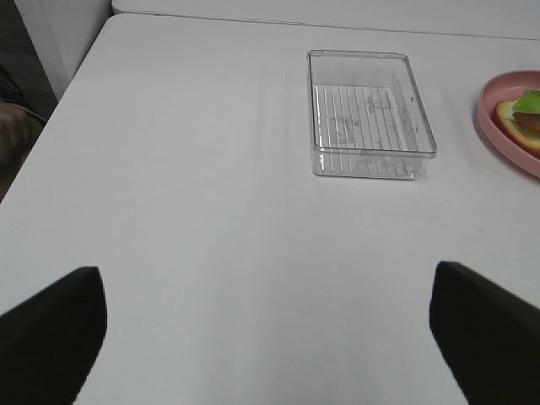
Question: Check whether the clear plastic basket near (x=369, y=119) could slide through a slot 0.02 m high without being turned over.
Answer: no

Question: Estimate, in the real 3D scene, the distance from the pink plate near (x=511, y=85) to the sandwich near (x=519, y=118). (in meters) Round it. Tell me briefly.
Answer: Roughly 0.09 m.

